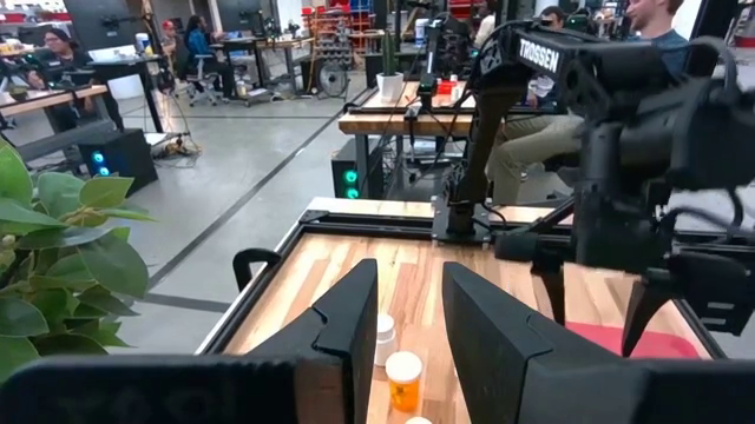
1. When rendering a z-buffer whose values increase with distance from the camera, which has the smaller value, the white cap @ [405, 363] or the plant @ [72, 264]?
(a) the plant
(b) the white cap
(a) the plant
2. Someone behind the camera is looking at the plant. Which way should they turn their head to see the white cap @ [405, 363], right or left?
(a) right
(b) left
(a) right
3. Pick the item nearer the photo's right edge: the plant or the white cap @ [405, 363]?
(a) the plant
(b) the white cap
(b) the white cap
4. If the white cap @ [405, 363] and the plant were slid sideways until both sat on one line of sight from the camera, which would be hidden behind the other, the plant or the white cap @ [405, 363]?
(a) the plant
(b) the white cap
(b) the white cap
